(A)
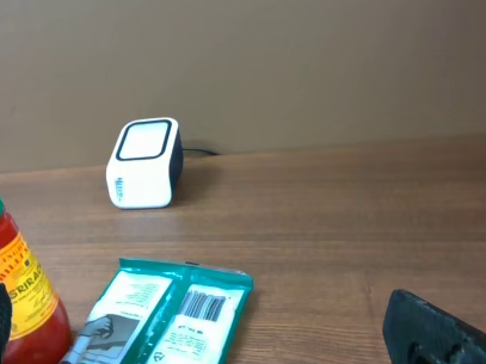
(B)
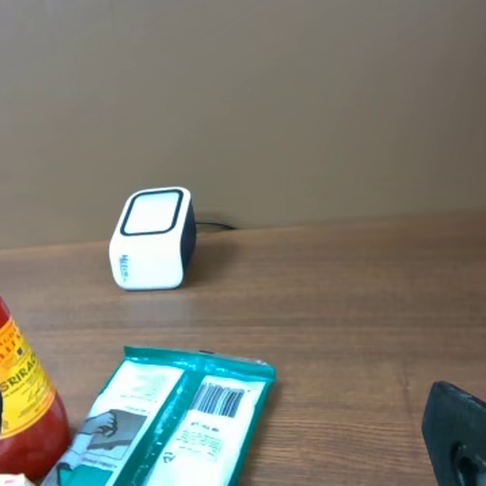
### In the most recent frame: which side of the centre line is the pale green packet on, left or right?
left

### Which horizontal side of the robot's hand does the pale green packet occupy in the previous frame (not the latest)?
left

